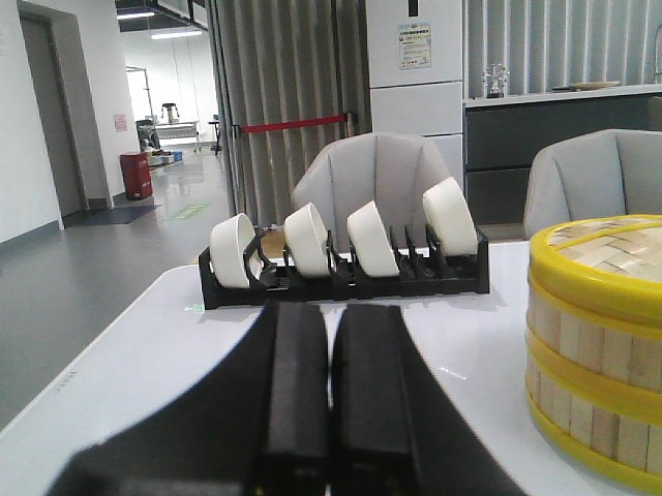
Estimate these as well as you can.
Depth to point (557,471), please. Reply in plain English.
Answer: In this image, the depth of point (557,471) is roughly 37.4 cm.
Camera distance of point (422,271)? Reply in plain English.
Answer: In this image, the depth of point (422,271) is roughly 73.3 cm.
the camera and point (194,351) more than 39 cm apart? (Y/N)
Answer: Y
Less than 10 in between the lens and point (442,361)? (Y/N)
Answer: N
